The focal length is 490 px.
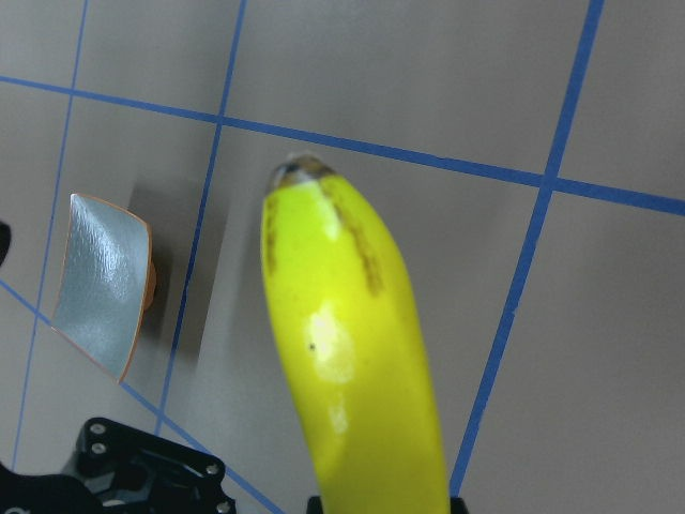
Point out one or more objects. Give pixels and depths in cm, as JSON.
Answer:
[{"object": "banana", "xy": [354, 354], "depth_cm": 12.2}]

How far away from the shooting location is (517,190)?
39.5 cm

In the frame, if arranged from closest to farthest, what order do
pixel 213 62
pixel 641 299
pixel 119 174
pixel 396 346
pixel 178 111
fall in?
pixel 396 346 → pixel 641 299 → pixel 213 62 → pixel 178 111 → pixel 119 174

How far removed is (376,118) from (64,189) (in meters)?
0.638

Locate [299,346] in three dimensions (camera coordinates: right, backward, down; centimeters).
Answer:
(-1.1, -12.7, 2.4)

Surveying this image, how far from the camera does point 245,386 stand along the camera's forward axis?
22.64 inches

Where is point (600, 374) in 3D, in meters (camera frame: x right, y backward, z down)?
(0.187, -0.357, 0.086)

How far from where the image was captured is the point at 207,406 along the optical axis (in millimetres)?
615

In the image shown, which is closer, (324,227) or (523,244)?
(324,227)

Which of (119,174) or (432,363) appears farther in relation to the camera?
(119,174)

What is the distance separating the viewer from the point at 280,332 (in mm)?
132

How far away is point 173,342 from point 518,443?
0.453m

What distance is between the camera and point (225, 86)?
60.8 centimetres

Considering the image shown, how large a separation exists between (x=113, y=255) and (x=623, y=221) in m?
0.572

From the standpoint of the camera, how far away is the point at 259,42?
1.883 feet

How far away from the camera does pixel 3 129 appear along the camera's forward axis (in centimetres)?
102.1

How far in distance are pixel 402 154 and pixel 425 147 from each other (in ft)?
0.076

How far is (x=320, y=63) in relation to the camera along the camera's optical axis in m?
0.520
